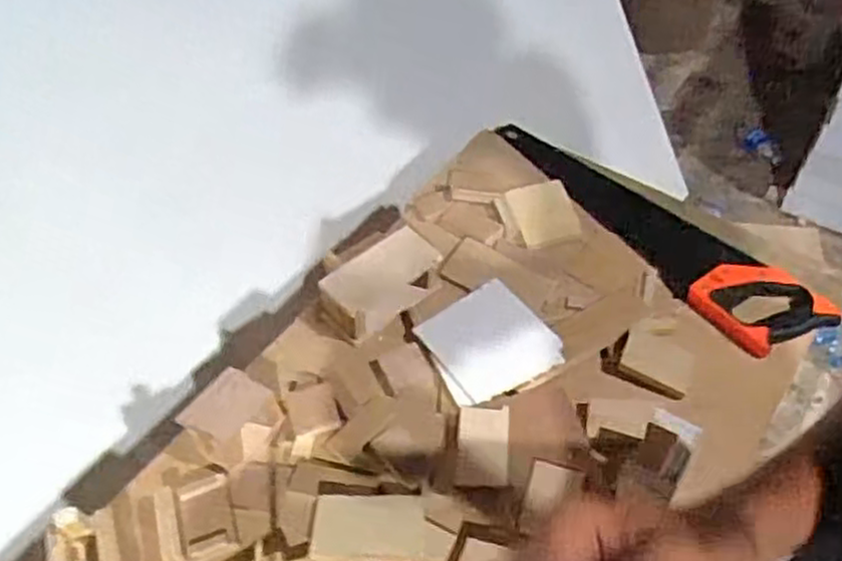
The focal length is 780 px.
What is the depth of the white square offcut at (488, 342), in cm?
89.7
